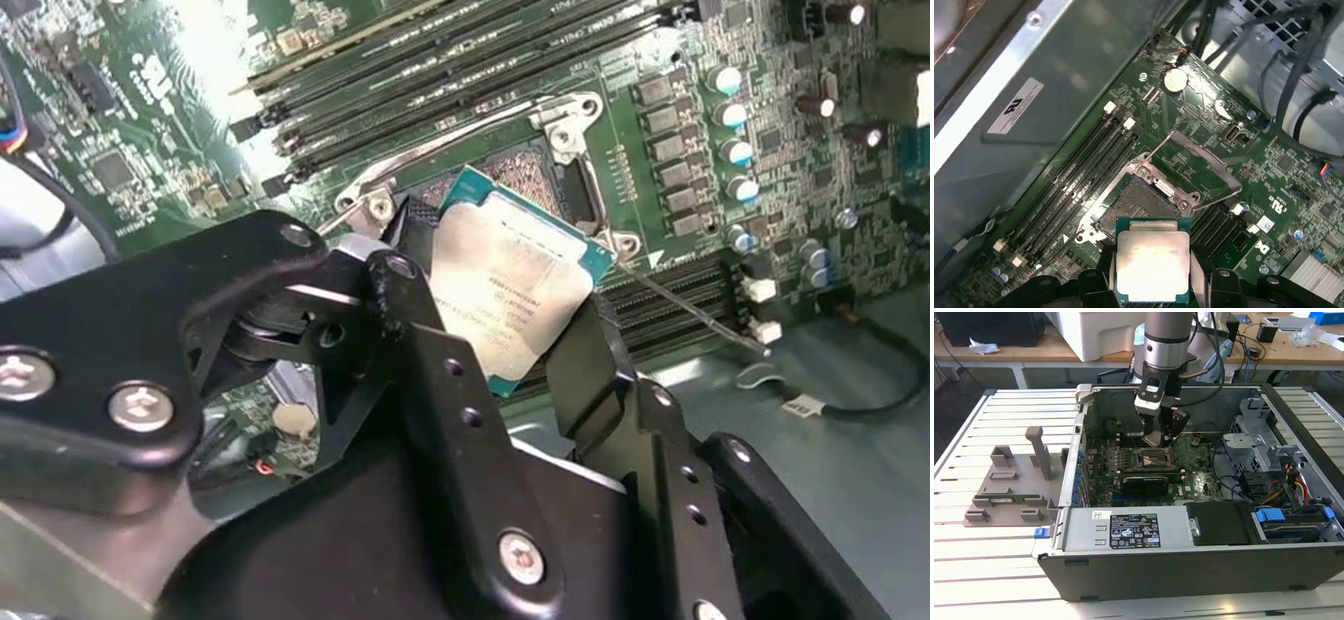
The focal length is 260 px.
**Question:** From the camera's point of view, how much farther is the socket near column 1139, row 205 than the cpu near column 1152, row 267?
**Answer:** 7.5 cm

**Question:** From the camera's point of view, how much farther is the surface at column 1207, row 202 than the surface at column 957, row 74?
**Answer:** 15.5 cm

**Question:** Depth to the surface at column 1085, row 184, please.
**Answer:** 22.4 cm

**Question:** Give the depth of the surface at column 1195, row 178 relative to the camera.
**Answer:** 22.7 cm

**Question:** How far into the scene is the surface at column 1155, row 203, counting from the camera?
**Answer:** 22.3 cm

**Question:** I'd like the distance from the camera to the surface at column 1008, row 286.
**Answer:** 23.0 cm

